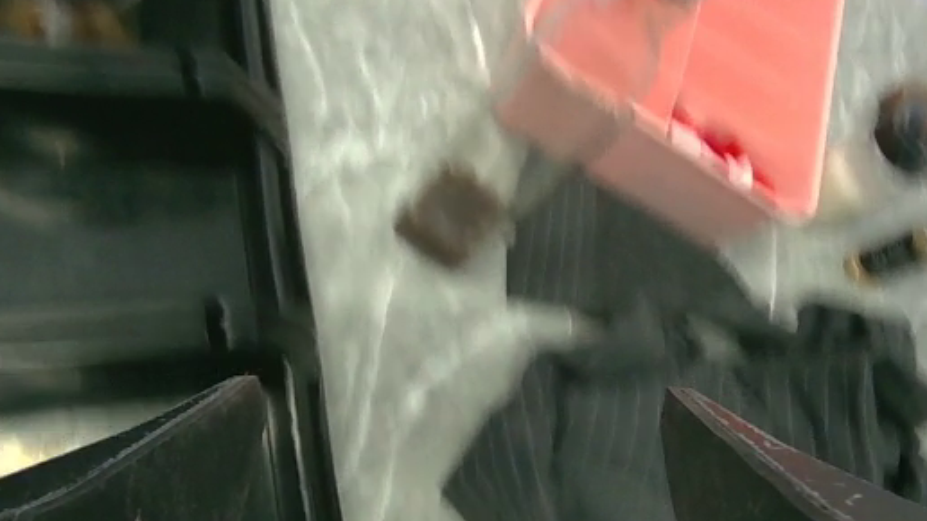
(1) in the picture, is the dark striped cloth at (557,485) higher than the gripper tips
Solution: no
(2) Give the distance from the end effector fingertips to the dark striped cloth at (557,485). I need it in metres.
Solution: about 0.247 metres
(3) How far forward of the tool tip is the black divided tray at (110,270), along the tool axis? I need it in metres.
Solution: about 0.161 metres
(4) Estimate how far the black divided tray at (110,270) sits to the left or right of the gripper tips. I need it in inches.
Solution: 7.5 inches to the left
